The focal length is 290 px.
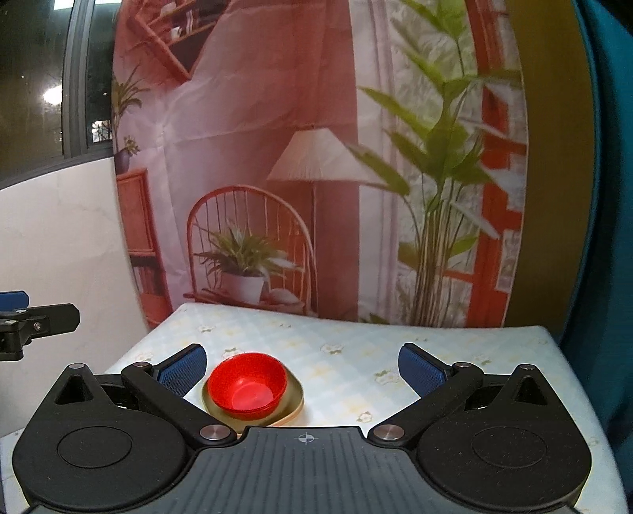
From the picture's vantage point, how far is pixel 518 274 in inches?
22.35

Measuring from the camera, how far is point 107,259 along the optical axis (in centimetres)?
104.2

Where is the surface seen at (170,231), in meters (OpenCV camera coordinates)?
(-0.426, -0.142, 0.887)

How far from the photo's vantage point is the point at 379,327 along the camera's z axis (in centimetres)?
66.7

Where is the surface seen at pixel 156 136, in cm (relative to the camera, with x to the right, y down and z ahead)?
(-45.8, -44.0, 77.8)

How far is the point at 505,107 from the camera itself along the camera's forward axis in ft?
1.47

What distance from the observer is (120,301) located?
3.674ft

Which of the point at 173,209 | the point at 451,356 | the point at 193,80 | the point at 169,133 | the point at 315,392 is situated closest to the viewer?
the point at 315,392

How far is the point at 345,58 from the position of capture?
530mm

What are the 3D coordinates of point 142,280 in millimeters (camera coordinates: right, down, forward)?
(-619, 19, 1027)

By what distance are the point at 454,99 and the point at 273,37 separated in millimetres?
459

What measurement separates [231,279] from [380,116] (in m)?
0.61

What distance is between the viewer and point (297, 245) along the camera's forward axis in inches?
29.69

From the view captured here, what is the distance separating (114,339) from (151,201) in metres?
0.68

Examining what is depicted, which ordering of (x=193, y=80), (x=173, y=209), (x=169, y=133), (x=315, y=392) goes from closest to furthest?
(x=315, y=392)
(x=193, y=80)
(x=169, y=133)
(x=173, y=209)

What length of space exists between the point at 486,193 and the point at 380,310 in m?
0.40

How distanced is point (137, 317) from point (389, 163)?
119.5cm

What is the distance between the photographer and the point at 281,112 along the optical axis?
0.63 meters

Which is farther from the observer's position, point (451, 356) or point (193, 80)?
point (193, 80)

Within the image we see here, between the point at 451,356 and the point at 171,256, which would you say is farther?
the point at 171,256

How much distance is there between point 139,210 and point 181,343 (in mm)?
561

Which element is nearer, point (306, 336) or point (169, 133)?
point (306, 336)

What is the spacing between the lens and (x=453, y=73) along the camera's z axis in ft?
1.52
